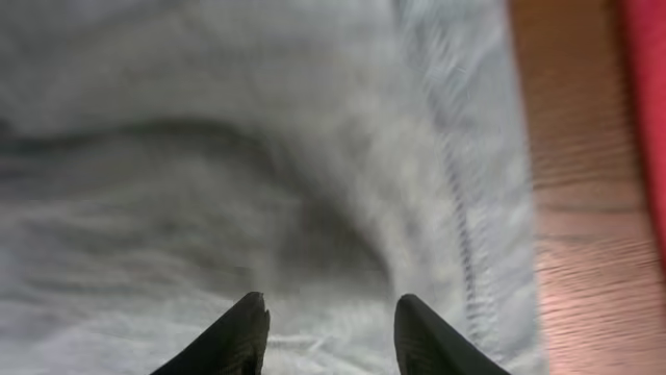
Q: After going 4.2 cm forward, am I still short of the fabric @ <260, 145>? (yes/no)
A: no
Q: how far is the fabric @ <260, 145> off the gripper centerline, left or right? Measure in centimetres.
A: left by 2.0 cm
